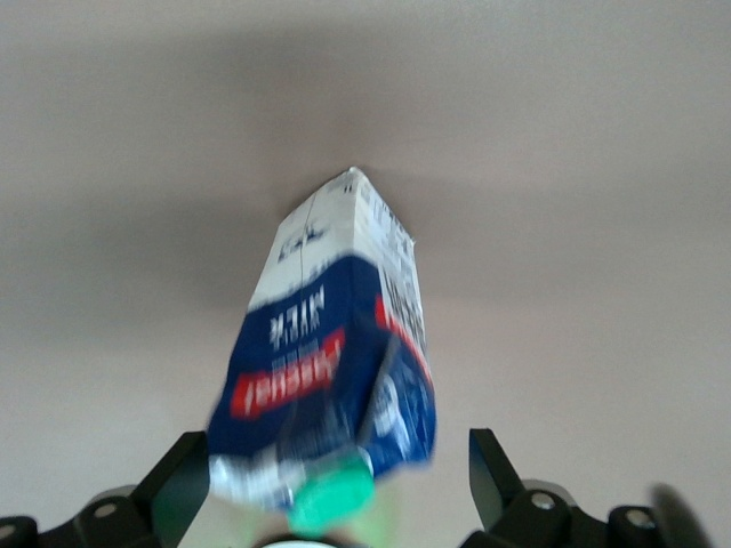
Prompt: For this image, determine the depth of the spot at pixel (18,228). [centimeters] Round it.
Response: About 33cm.

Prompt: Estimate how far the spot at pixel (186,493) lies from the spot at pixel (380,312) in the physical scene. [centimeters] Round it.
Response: Looks like 10cm.

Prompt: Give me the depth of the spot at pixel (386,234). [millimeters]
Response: Roughly 265mm from the viewpoint.

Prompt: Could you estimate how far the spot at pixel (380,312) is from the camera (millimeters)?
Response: Roughly 186mm from the viewpoint.

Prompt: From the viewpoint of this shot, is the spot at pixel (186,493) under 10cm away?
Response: no

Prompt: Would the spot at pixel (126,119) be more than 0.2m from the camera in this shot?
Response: yes

